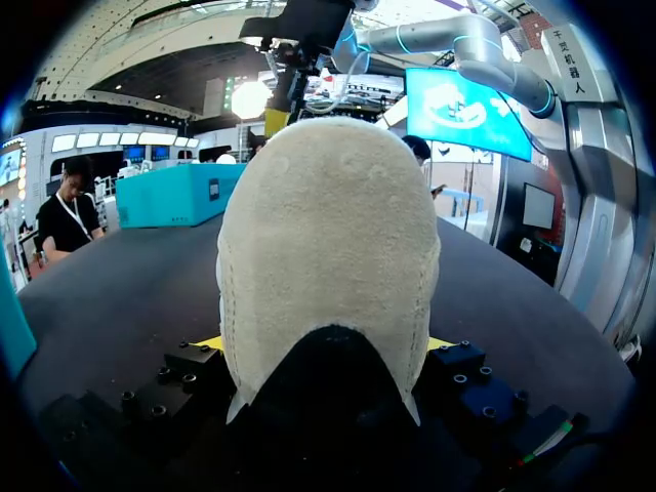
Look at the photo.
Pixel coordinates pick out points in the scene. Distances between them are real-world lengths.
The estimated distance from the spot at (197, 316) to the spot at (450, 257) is 13.4in.
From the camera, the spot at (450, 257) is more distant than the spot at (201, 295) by 4.5in.
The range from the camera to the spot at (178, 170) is 14.3in.
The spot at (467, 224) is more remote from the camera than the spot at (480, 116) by 22.7in.
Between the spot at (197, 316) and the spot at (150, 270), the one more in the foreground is the spot at (197, 316).
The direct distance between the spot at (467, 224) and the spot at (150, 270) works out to 82.0in.
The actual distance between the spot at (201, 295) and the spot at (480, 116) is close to 72.7in.
